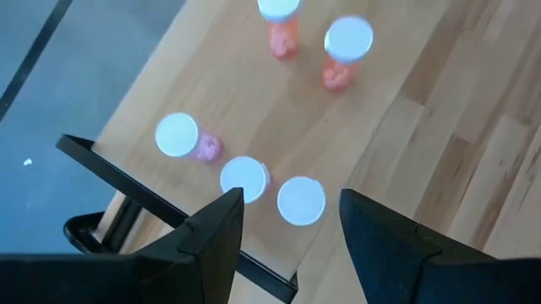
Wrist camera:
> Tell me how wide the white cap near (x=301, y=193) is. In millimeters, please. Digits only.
26
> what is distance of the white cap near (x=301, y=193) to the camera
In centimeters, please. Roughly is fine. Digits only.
15
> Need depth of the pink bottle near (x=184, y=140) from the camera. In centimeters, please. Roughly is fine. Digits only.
16
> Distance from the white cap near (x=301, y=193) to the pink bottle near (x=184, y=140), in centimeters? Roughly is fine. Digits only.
7
